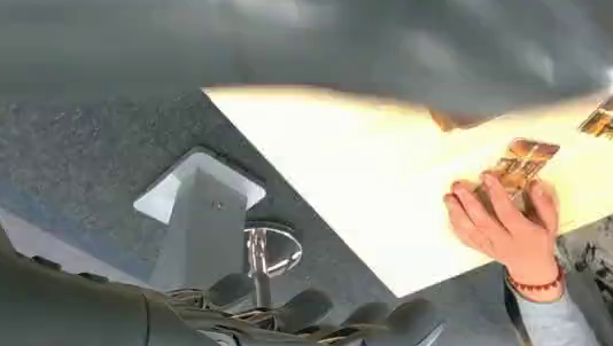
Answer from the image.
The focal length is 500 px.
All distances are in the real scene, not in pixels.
The distance of pixel x=459, y=291 from pixel x=85, y=217 is about 5 feet.
By my estimate, pixel x=550, y=277 is 2 feet from the camera.
Measured from the camera, pixel x=459, y=291 is 7 feet away.
